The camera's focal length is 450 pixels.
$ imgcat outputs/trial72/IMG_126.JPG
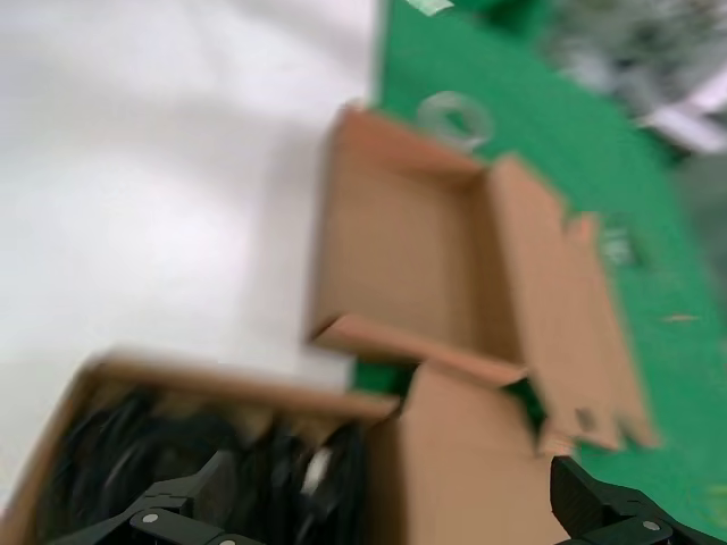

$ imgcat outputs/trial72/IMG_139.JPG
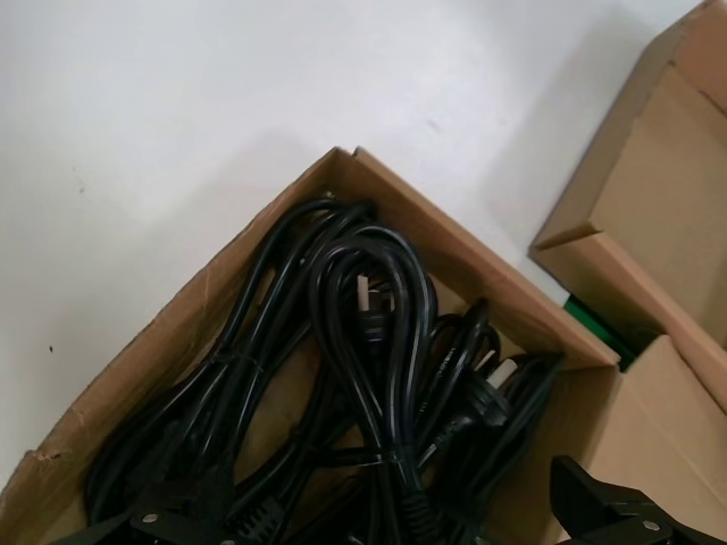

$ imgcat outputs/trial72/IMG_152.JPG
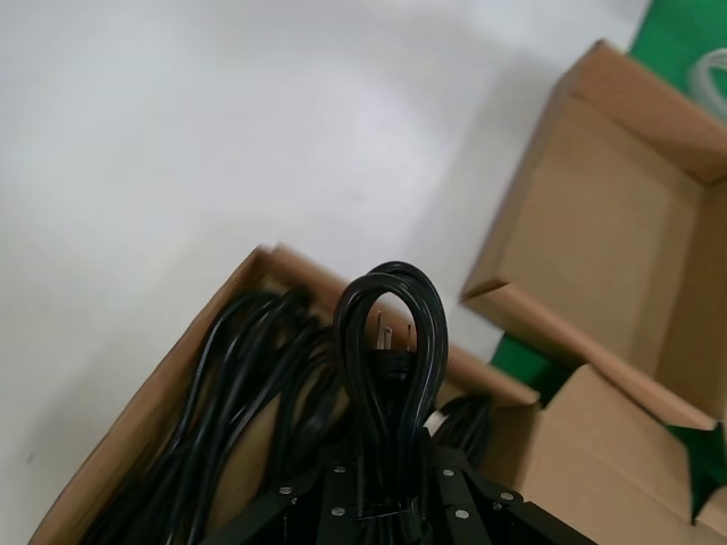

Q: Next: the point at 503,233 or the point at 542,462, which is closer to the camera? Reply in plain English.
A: That's the point at 542,462.
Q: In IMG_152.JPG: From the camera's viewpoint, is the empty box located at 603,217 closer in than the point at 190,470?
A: No
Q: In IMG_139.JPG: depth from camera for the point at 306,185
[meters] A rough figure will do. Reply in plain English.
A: I'd estimate 0.22 meters.
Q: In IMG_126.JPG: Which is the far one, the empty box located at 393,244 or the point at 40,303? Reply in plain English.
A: My answer is the empty box located at 393,244.
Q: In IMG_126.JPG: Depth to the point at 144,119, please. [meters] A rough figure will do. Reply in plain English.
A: Maybe 0.39 meters.
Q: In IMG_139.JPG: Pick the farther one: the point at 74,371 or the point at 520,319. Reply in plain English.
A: Farther: the point at 520,319
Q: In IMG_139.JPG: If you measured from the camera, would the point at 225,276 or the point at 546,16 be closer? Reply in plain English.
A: The point at 225,276 is nearer.
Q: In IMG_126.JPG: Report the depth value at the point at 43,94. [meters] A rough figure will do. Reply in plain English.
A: 0.36 meters, roughly.
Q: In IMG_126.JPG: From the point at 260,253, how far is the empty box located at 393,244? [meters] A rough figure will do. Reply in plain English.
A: My estimate is 0.14 meters.
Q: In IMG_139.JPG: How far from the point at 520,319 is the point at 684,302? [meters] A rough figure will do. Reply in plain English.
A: It's about 0.17 meters.
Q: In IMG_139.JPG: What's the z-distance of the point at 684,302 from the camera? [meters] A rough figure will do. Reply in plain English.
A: Its depth is about 0.32 meters.
